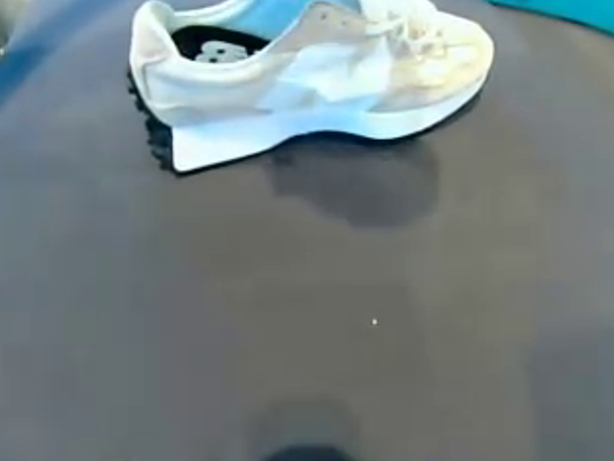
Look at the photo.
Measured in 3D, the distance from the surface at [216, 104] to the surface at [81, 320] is 17.2 cm.
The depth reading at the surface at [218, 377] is 23.2 cm.
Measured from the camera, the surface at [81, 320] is 24.9 cm away.
